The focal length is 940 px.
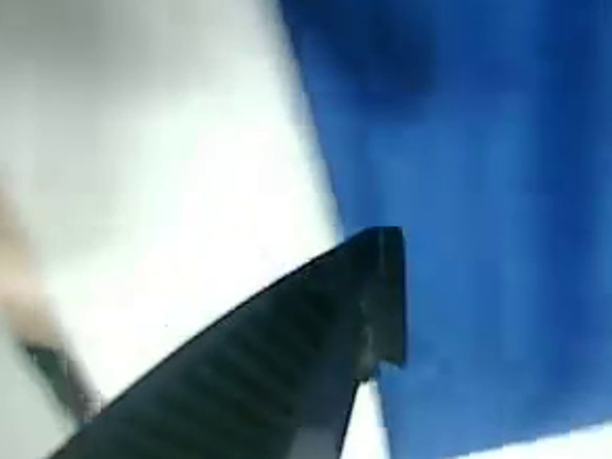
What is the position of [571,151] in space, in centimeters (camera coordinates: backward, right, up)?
(-14.6, 4.2, 1.2)

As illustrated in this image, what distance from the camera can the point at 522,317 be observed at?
16.3 centimetres

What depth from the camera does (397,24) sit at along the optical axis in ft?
0.456

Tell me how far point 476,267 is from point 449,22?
0.044 m

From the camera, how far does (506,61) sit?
14.0cm

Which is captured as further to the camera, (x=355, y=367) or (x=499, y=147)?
(x=499, y=147)

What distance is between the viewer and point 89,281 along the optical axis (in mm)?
169

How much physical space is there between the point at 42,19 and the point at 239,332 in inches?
2.50

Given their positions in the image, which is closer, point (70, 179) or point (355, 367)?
point (355, 367)

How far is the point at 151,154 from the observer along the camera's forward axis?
0.156 metres

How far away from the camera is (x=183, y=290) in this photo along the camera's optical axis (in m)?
0.169

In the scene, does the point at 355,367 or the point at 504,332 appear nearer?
the point at 355,367

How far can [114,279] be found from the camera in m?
0.169

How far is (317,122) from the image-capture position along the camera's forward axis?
0.148 m

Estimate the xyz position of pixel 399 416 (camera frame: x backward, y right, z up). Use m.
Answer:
(-0.173, 0.017, -0.033)

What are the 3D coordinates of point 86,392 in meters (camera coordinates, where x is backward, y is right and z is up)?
(-0.181, -0.038, -0.029)

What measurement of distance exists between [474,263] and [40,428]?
7.6 centimetres

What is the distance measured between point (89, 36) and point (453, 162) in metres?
0.059

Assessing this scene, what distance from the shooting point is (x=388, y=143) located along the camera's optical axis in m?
0.149

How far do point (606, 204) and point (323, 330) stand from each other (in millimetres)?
61
